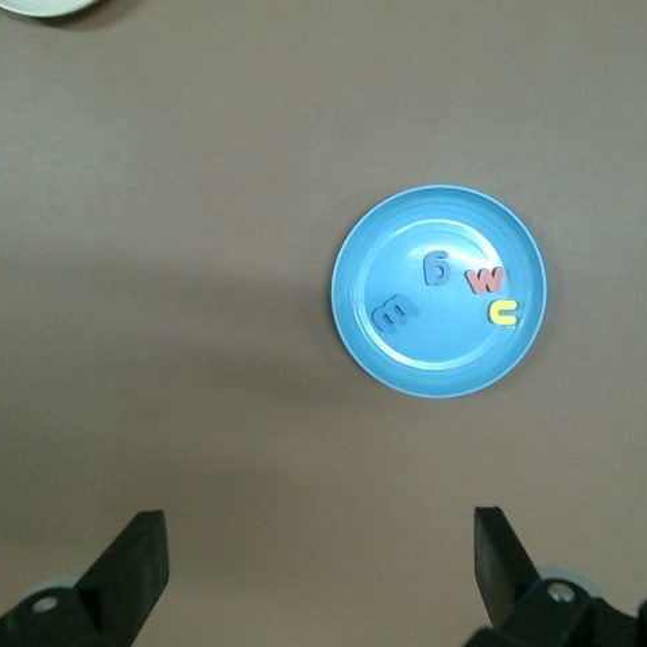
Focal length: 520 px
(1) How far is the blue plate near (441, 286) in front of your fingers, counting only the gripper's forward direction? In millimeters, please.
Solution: It's 344 millimeters.
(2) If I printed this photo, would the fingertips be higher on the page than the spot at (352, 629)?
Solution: Yes.
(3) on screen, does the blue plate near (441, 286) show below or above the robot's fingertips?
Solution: In the camera image, the blue plate near (441, 286) is above the robot's fingertips.
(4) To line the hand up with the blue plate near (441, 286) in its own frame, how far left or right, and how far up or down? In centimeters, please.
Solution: In the gripper's own frame, pointing the fingers straight at the blue plate near (441, 286) calls for a shift of 9.6 centimeters to the right and 5.8 centimeters up.
